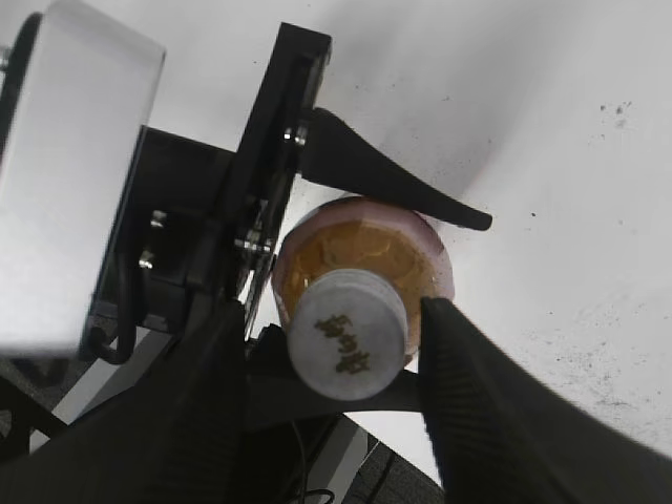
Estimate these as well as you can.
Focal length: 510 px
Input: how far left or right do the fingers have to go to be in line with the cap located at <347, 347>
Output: right 0.1 inches
